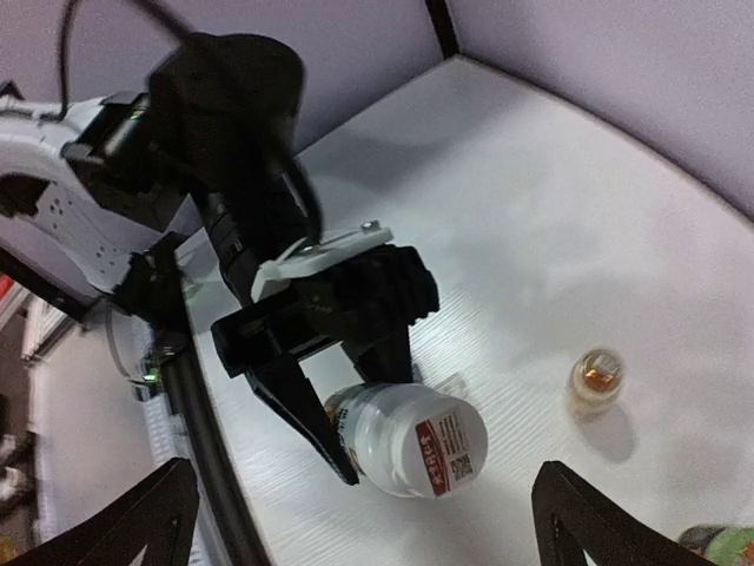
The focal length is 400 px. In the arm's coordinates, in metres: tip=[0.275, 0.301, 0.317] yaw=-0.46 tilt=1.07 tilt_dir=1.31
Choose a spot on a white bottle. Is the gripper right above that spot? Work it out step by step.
White bottle: pixel (415, 439)
Spot straight below the gripper: (415, 498)
Gap right in the picture ≈ 0.003 m
Gap up in the picture ≈ 0.021 m
Picture right, in the arm's axes = (cos(yaw), sin(yaw)) = (cos(-0.46), sin(-0.46)) = (0.896, -0.444)
Picture up, in the arm's axes = (-sin(yaw), cos(yaw)) = (0.444, 0.896)
Move = gap right × picture right + gap up × picture up = 0.003 × (0.896, -0.444) + 0.021 × (0.444, 0.896) = (0.012, 0.017) m
New position = tip + move = (0.275, 0.301) + (0.012, 0.017) = (0.287, 0.318) m
Length of the move = √(0.012² + 0.017²) = 0.021 m
Lined up (within 0.02 m)? 0.021 ≥ 0.02, so no
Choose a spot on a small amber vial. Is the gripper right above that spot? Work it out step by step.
Small amber vial: pixel (595, 383)
Spot straight below the gripper: (415, 498)
Gap right in the picture ≈ 0.107 m
Gap up in the picture ≈ 0.077 m
Picture right, in the arm's axes = (cos(yaw), sin(yaw)) = (cos(-0.46), sin(-0.46)) = (0.896, -0.444)
Picture up, in the arm's axes = (-sin(yaw), cos(yaw)) = (0.444, 0.896)
Move = gap right × picture right + gap up × picture up = 0.107 × (0.896, -0.444) + 0.077 × (0.444, 0.896) = (0.130, 0.021) m
New position = tip + move = (0.275, 0.301) + (0.130, 0.021) = (0.405, 0.322) m
Length of the move = √(0.130² + 0.021²) = 0.132 m
Lined up (within 0.02 m)? 0.132 ≥ 0.02, so no
